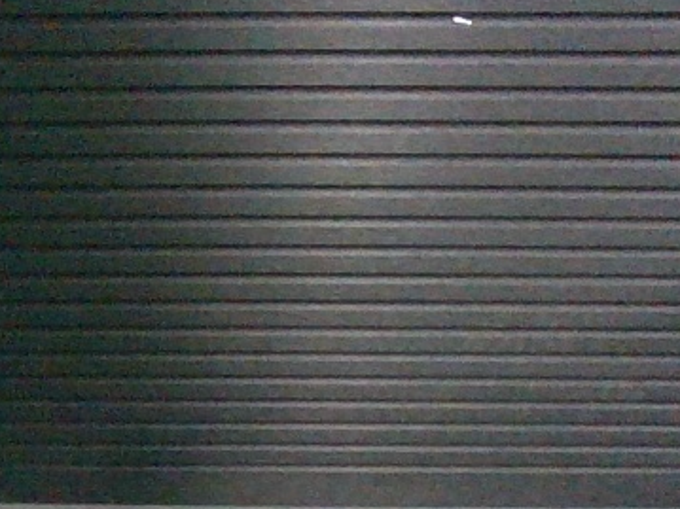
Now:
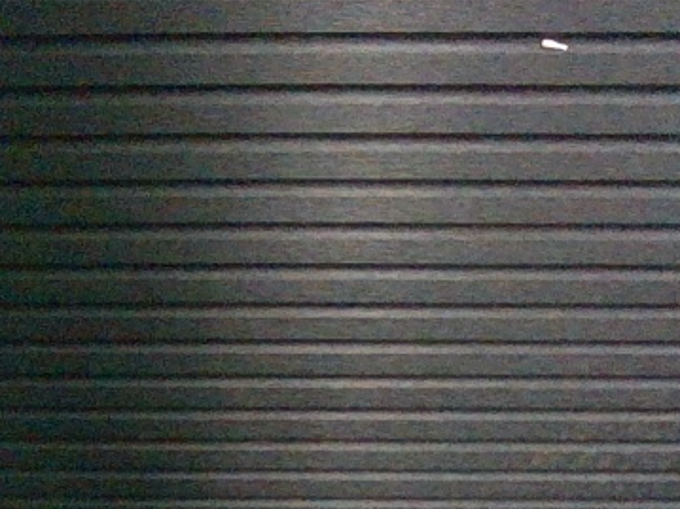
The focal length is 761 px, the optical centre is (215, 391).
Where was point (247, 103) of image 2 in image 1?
[245, 64]
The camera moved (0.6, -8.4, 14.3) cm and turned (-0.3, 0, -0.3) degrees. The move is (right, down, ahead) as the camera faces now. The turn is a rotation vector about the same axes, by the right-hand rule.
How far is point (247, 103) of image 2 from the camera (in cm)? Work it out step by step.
Same point in image 1: (245, 64)
Lens distortion: small
Without the rotation = (245, 64) rotated by (0.3, 0, 0.3) degrees = (247, 59)
Disparity in y = 59 - 103 = -44 px
Pixels from centre = 59 - 391 = -332 px
Depth = (focal length × move down - pixels from centre × move ahead) / disparity = (761 × (-8.4) - (-332) × 14.3) / (-44) = (-6392.4 - (-4747.6)) / (-44) = -1644.8 / (-44) = 37.4 cm
